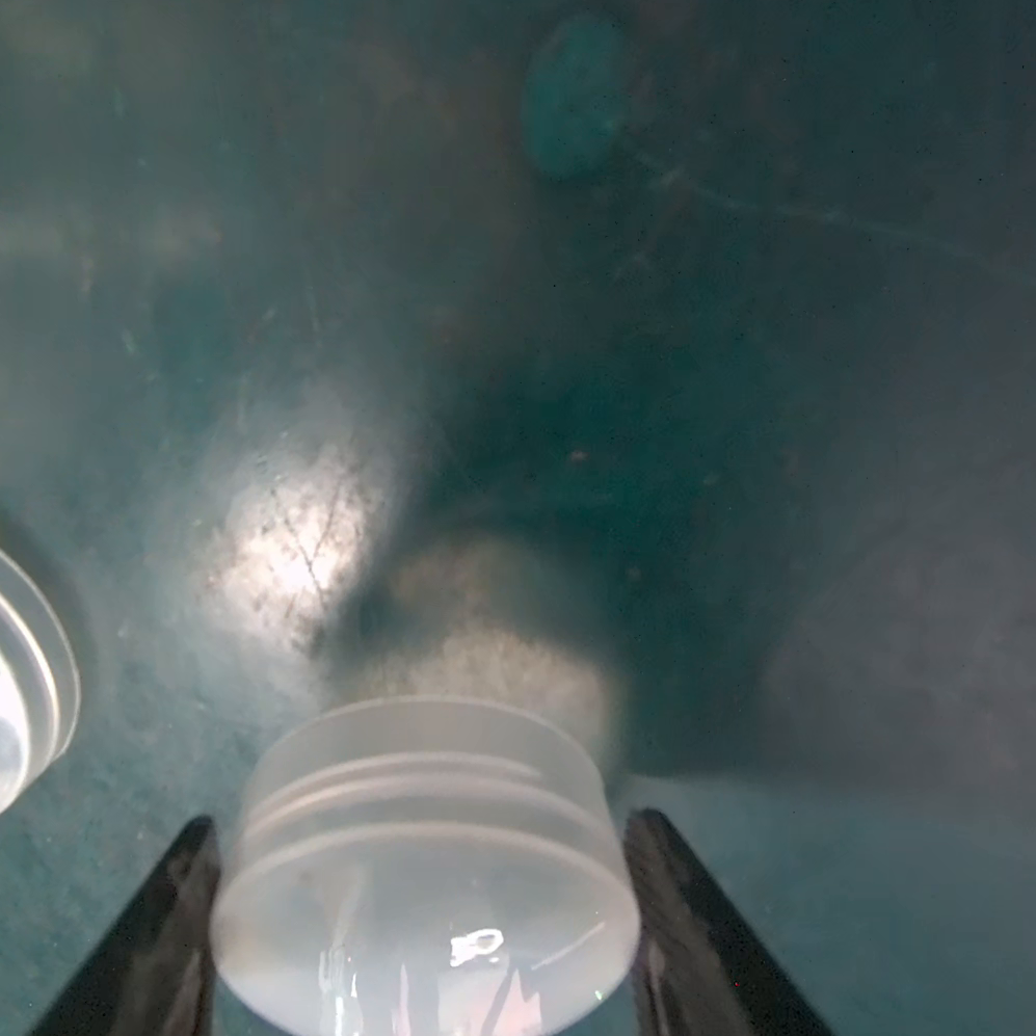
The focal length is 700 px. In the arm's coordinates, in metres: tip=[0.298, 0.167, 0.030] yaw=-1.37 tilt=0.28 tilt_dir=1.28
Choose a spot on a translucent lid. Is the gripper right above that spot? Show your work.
Translucent lid: pixel (426, 891)
Going straight down, the gripper lands at: (420, 858)
Gap right in the image ~ 0.005 m
Gap up in the image ~ 0.012 m (measured in the arm's xy plane; from this camera angle, the point appears below the landing spot)
Image right, in the arm's axes = (cos(yaw), sin(yaw)) = (cos(-1.37), sin(-1.37)) = (0.199, -0.980)
Image up, in the arm's axes = (-sin(yaw), cos(yaw)) = (0.980, 0.199)
Move = gap right * image right + gap up * image up = 0.005 * (0.199, -0.980) + 0.012 * (0.980, 0.199) = (0.013, -0.003) m
Target = tip + move = (0.298, 0.167) + (0.013, -0.003) = (0.311, 0.164) m
Distance to move = sqrt(0.013**2 + (-0.003)**2) = 0.013 m
Lined up (within 0.02 m)? 0.013 < 0.02, so yes
